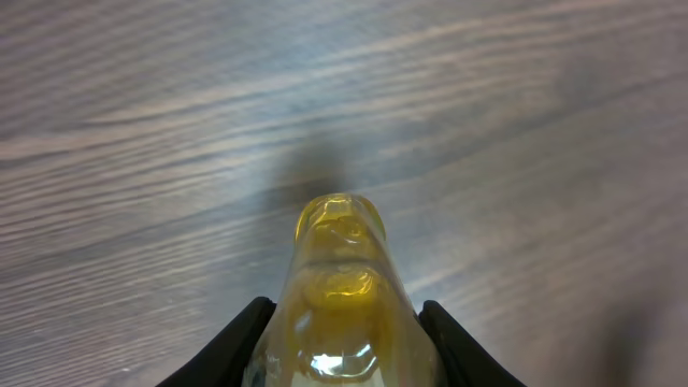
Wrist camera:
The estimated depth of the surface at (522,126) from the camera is 9.6 inches.
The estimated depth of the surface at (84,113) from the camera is 8.2 inches.
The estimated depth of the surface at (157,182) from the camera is 8.6 inches.
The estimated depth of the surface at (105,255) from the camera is 8.7 inches.
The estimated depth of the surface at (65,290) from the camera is 8.7 inches.
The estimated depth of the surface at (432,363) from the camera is 2.7 inches.
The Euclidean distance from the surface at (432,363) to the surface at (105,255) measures 9.0 inches.
